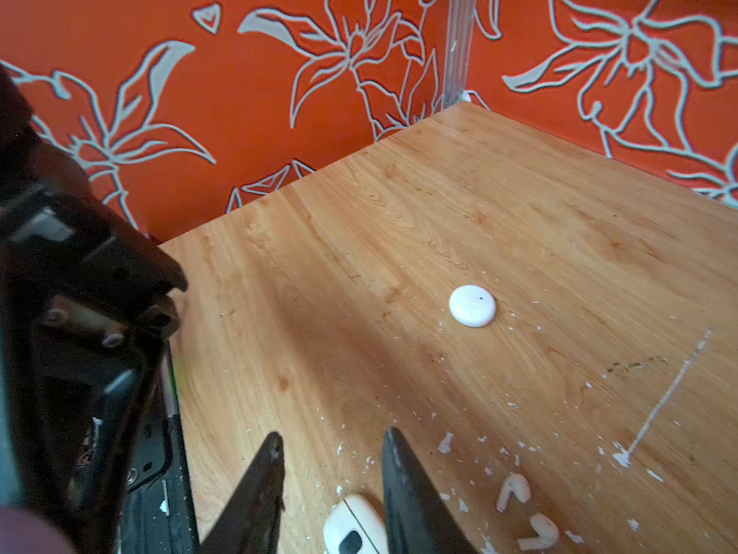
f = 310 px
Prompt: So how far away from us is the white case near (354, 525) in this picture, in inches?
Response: 9.8

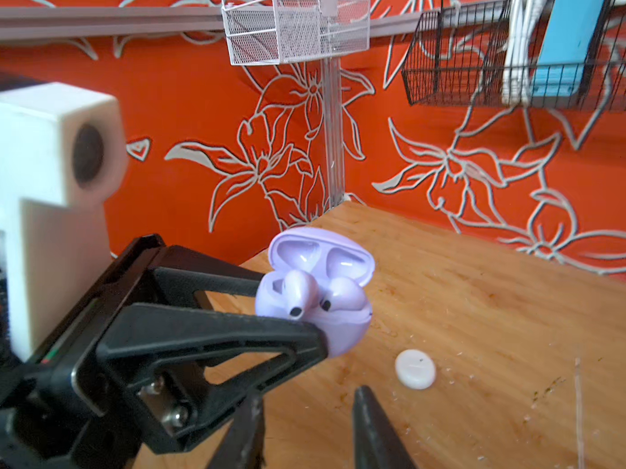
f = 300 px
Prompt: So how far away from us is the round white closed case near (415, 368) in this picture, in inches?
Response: 15.2

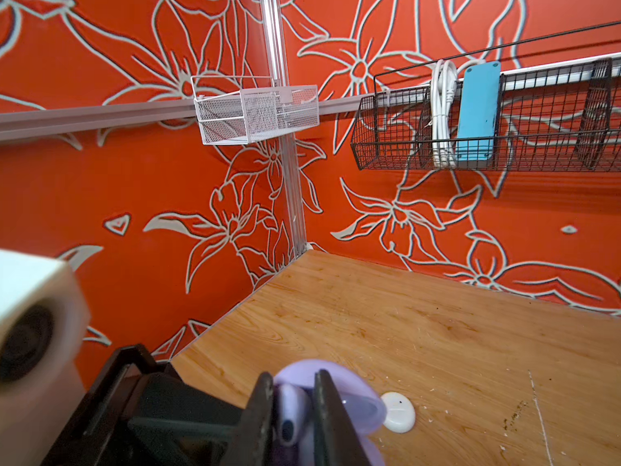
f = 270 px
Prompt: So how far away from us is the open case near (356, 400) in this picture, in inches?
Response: 4.1

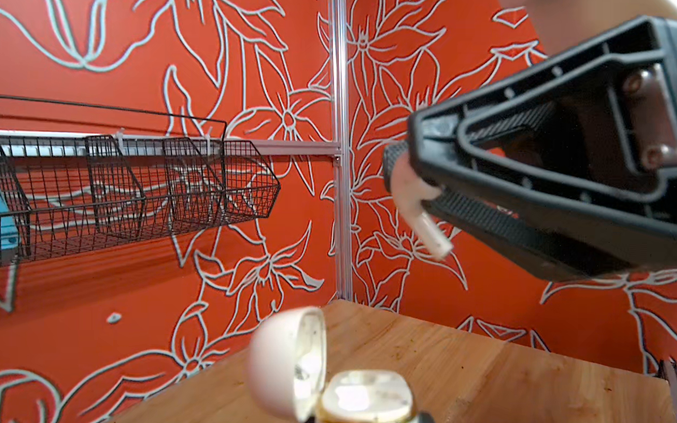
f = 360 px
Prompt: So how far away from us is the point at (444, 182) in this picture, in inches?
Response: 3.8

